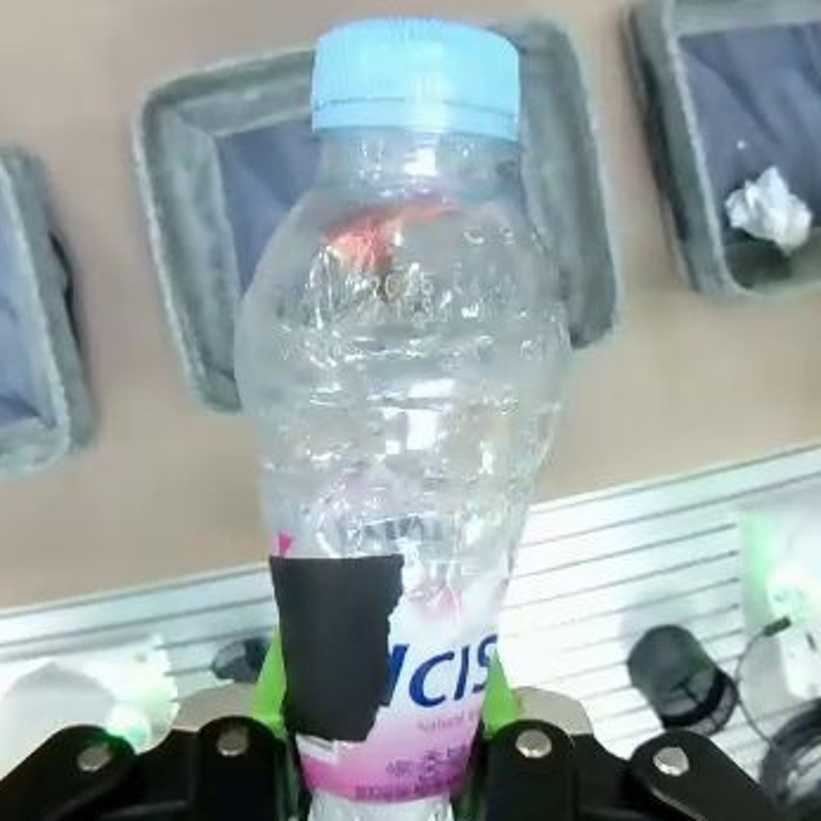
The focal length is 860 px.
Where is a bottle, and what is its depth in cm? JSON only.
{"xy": [401, 334], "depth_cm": 10.3}
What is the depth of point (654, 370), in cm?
61.2
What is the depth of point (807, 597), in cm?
73.4
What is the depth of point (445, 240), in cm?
10.5
